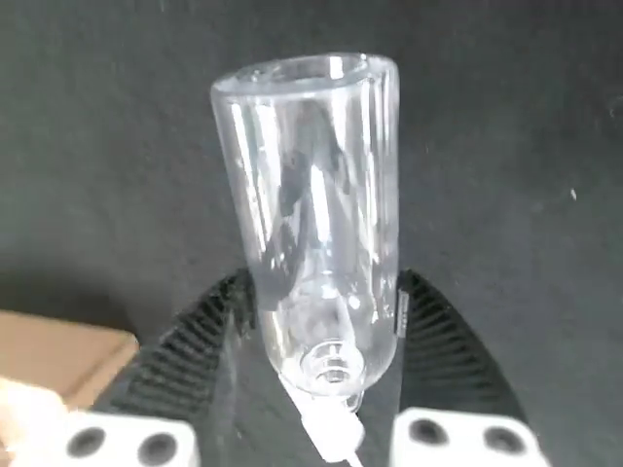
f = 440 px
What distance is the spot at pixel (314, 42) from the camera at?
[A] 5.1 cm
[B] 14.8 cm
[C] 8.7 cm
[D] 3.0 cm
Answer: [B] 14.8 cm
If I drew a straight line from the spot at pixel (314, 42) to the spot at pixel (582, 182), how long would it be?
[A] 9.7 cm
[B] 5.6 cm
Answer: [A] 9.7 cm
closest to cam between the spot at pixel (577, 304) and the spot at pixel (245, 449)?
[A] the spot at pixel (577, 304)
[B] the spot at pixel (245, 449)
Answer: [A] the spot at pixel (577, 304)
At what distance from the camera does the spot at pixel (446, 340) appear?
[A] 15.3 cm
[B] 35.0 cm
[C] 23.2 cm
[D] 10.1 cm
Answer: [D] 10.1 cm
